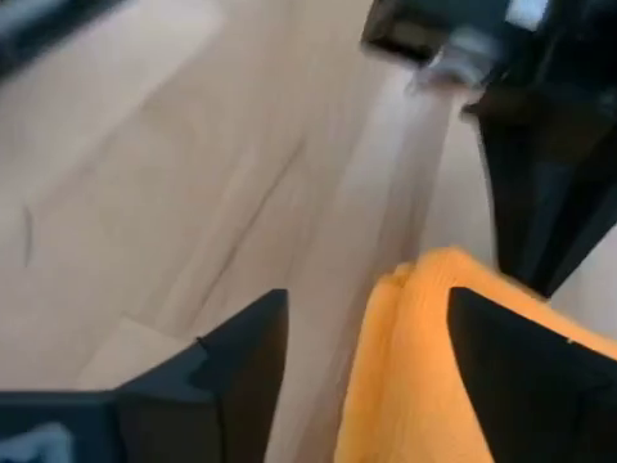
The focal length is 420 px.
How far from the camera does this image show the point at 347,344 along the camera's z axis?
0.16 meters

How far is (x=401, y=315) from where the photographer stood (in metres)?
0.16

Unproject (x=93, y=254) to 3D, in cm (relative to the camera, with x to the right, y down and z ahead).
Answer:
(-7.3, 0.8, 14.4)

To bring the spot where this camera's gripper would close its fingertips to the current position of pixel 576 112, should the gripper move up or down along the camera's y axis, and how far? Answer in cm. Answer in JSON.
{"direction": "up", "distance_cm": 5.8}

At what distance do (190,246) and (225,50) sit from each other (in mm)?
119

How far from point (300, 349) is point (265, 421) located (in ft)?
0.22

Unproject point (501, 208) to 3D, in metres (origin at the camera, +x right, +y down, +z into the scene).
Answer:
(0.078, -0.009, 0.164)

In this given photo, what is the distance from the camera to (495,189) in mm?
168

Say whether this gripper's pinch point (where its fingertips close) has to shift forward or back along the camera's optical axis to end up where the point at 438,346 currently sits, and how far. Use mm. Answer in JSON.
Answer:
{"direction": "forward", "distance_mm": 38}

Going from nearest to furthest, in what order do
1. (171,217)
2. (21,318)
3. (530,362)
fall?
(530,362) → (21,318) → (171,217)

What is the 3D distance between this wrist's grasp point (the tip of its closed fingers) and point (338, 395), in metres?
0.05

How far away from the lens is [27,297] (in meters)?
0.13

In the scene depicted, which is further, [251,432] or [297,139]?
[297,139]

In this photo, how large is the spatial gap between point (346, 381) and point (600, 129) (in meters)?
0.12

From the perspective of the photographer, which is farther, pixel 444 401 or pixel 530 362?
pixel 444 401

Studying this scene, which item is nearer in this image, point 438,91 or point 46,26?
point 46,26

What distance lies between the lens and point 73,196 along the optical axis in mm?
153

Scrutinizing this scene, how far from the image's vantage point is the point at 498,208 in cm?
16.6

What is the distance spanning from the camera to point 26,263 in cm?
13.6

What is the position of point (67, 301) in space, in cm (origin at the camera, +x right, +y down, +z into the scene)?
(-7.6, 2.2, 13.4)

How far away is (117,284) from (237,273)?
40 millimetres

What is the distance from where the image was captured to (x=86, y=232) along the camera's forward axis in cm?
14.8

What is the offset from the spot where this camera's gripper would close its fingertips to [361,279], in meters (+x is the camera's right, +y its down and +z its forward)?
(0.007, 0.001, 0.065)

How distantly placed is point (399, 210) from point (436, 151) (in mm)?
56

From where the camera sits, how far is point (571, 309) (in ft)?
0.66

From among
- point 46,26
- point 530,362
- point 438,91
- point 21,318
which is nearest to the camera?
point 530,362
